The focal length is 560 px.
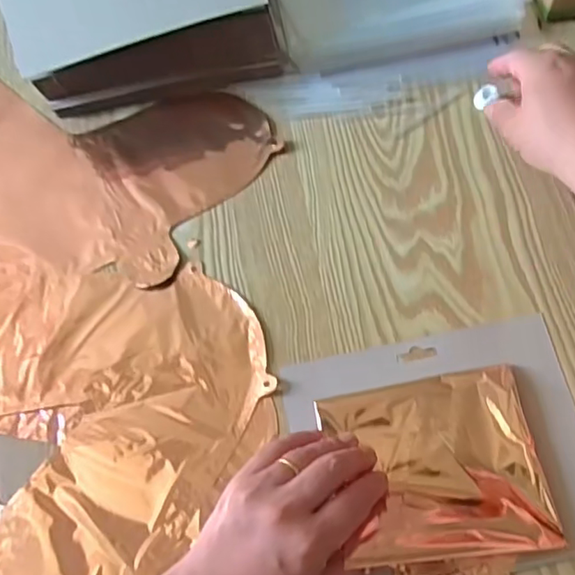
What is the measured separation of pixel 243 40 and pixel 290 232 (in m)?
0.181

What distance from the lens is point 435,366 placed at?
1.235ft

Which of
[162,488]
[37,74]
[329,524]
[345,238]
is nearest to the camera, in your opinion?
[329,524]

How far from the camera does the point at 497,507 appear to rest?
1.054 ft

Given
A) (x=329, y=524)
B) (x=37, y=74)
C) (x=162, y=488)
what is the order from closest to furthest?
(x=329, y=524)
(x=162, y=488)
(x=37, y=74)

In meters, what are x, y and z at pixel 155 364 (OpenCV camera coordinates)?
(-0.090, 0.057, 0.415)

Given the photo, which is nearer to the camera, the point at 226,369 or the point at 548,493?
the point at 548,493

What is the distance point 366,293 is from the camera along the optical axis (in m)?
0.416

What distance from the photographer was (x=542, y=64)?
0.374 meters

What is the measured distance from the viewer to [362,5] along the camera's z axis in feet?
1.885

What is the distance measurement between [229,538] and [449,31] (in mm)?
481

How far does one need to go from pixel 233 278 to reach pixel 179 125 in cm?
16.7

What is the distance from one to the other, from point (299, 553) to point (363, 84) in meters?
0.395

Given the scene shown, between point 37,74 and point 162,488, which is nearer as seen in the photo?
point 162,488

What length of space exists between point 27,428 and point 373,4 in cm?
48.1

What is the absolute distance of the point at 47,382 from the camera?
1.388 ft

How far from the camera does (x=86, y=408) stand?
40.7 centimetres

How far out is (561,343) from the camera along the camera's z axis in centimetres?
37.4

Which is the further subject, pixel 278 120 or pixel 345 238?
pixel 278 120

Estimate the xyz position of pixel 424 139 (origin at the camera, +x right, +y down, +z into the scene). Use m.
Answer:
(0.119, -0.122, 0.478)

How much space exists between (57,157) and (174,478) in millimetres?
298

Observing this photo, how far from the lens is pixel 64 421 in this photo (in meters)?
0.407

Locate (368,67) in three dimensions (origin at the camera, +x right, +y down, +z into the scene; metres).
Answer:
(0.078, -0.194, 0.526)
